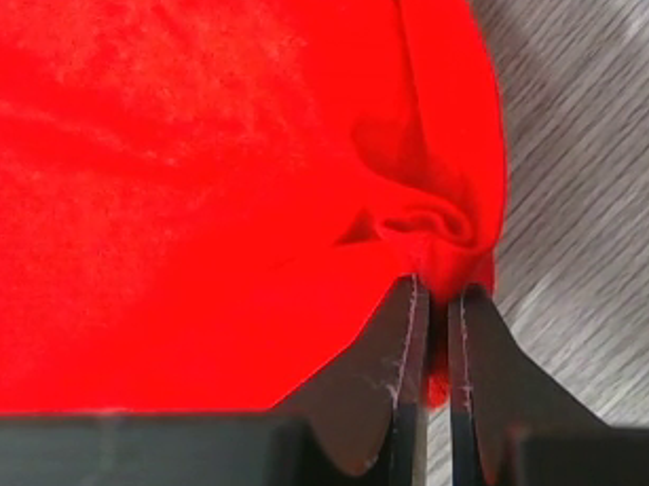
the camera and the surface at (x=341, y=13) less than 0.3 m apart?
Yes.
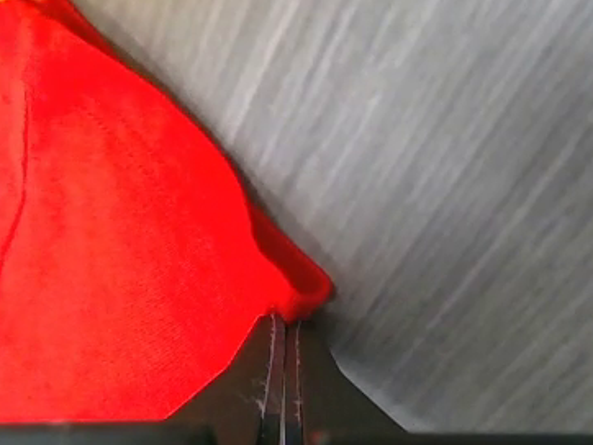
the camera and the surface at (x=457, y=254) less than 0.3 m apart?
Yes.
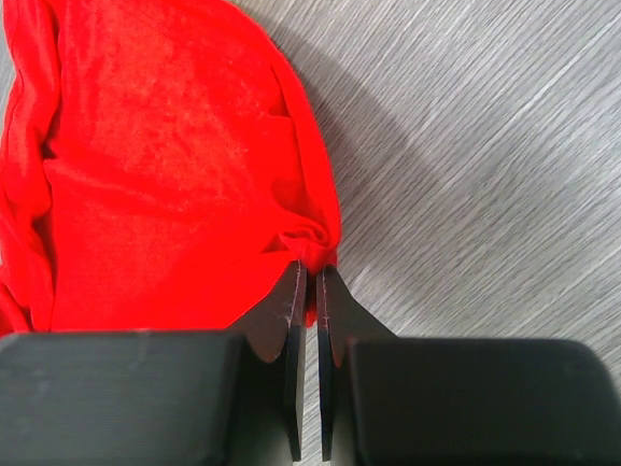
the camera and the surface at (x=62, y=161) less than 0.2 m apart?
No.
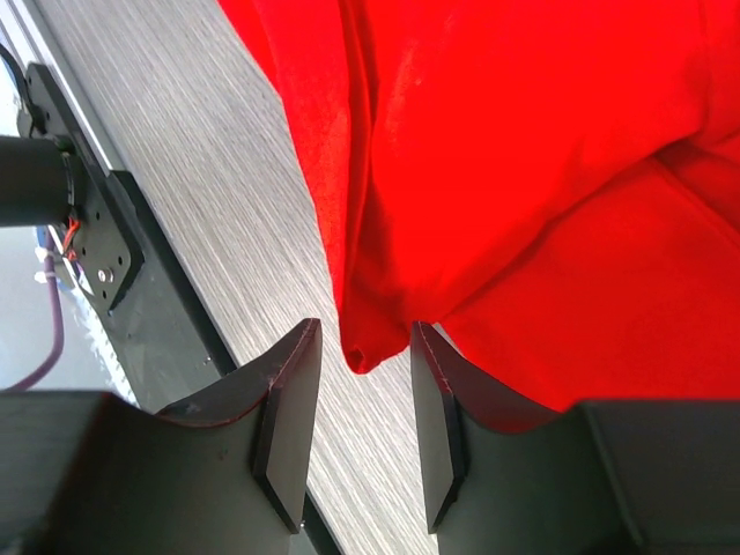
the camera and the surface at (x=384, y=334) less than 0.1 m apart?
No.
